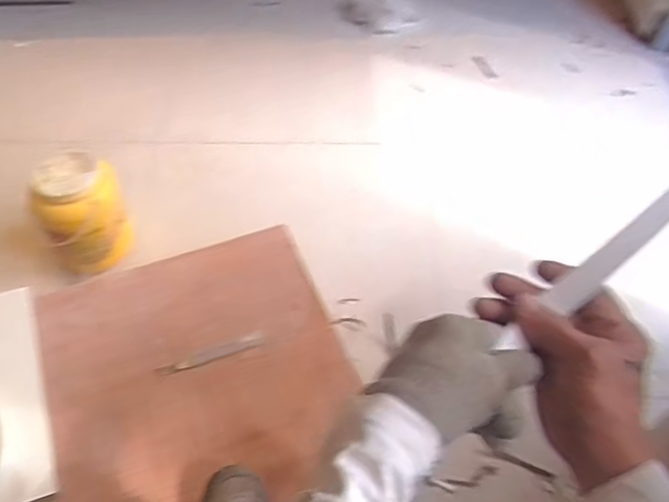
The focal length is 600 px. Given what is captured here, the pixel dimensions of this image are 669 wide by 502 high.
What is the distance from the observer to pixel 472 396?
372mm

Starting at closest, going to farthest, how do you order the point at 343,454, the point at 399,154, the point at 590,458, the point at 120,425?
the point at 343,454 → the point at 590,458 → the point at 120,425 → the point at 399,154

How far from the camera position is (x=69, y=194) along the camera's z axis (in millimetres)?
973

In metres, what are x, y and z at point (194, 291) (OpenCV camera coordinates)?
(-0.237, 0.069, 0.970)

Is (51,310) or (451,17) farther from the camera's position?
(451,17)

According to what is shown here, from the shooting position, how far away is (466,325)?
1.337 feet

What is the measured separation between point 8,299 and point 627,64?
1405 mm

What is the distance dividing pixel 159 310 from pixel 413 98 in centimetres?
86.7

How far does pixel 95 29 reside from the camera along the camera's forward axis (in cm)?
160.5

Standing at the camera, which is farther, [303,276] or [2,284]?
[2,284]

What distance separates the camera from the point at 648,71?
58.07 inches

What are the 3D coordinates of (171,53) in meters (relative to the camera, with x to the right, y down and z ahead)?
(-0.449, -0.535, 1.605)

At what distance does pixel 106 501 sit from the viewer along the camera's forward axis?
758 mm

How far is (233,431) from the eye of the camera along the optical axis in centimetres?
85.8

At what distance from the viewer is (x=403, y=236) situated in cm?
123.5

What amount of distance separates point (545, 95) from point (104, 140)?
3.687 feet

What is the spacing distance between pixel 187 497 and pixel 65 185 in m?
0.580

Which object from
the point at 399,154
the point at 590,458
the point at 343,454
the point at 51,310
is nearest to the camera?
the point at 343,454

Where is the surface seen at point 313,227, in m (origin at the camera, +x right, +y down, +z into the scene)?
(-0.051, -0.049, 1.323)

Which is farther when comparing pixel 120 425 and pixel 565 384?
pixel 120 425

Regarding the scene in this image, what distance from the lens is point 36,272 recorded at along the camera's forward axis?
5.315ft

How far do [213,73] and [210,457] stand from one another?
108.2 cm

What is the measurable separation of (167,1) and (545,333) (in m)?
1.537
